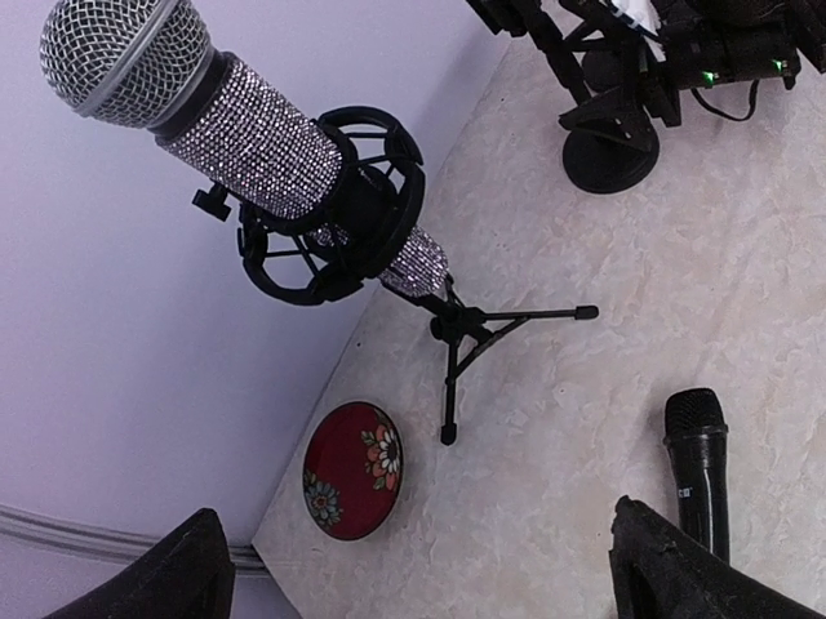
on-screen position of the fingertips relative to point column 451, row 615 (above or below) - Above.
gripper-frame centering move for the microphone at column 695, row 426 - Right 0.19 m, down 0.10 m.
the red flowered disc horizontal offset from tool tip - Left 0.07 m.
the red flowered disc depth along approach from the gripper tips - 0.30 m.
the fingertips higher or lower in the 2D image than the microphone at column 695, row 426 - Lower.
